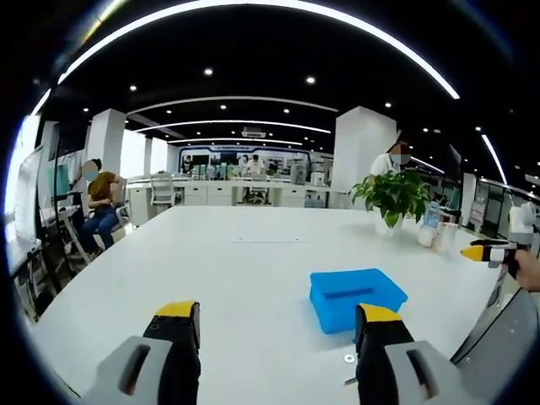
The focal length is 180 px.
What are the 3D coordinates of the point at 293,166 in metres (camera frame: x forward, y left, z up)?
(3.444, -0.274, 1.055)

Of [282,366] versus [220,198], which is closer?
[282,366]

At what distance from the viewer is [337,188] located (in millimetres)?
3494

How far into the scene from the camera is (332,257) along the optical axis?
51.3 cm

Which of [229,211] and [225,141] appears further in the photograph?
[225,141]

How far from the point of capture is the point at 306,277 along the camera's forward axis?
407 millimetres

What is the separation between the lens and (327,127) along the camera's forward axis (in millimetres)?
4600

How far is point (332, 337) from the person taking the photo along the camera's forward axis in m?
0.231

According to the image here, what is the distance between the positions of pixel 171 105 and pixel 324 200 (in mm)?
4327

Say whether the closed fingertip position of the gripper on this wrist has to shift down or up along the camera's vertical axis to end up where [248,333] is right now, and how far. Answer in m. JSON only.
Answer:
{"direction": "down", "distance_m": 0.120}

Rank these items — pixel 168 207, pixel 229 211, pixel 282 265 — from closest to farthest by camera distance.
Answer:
pixel 282 265 < pixel 229 211 < pixel 168 207

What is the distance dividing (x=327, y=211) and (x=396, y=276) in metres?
0.791

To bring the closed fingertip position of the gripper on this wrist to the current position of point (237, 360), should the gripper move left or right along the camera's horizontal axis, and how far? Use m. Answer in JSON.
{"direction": "left", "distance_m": 0.061}

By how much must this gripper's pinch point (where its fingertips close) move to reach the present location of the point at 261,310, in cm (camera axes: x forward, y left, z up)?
(17.5, 3.5, -10.6)

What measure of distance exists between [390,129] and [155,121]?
5.884m

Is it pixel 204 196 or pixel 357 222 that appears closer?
pixel 357 222

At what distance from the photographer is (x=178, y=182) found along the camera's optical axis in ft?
8.340

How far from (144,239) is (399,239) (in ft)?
3.527

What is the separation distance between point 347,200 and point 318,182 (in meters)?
0.754

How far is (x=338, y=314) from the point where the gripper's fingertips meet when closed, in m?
0.156

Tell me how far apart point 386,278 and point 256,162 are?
4988mm

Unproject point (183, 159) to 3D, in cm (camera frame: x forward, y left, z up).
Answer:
(466.2, 295.4, 185.4)

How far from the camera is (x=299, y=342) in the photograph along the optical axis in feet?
0.725

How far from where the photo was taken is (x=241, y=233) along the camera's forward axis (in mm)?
665

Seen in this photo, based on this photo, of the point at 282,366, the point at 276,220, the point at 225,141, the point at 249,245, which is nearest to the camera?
the point at 282,366

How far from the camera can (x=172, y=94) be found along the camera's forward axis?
2399mm

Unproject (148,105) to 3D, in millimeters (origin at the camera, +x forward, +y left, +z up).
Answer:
(2469, 2849, 2476)
